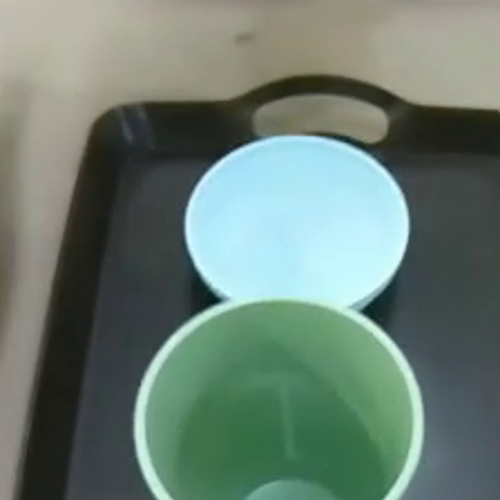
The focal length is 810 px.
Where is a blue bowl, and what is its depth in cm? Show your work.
Pixel: (297, 217)
Edges: (186, 212), (409, 227)
Span in the image = √((409 - 186)² + (227 - 212)²) = 224 px
Physical span ≈ 11.3 cm
Distance from the camera = focal length · physical span / span in the image = 810 · 11.3 / 224 = 40.9 cm
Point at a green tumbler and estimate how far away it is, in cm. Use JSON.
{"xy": [280, 445], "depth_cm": 35.4}
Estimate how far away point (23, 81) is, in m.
0.531
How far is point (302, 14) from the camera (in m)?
0.569
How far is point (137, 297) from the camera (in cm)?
44.3
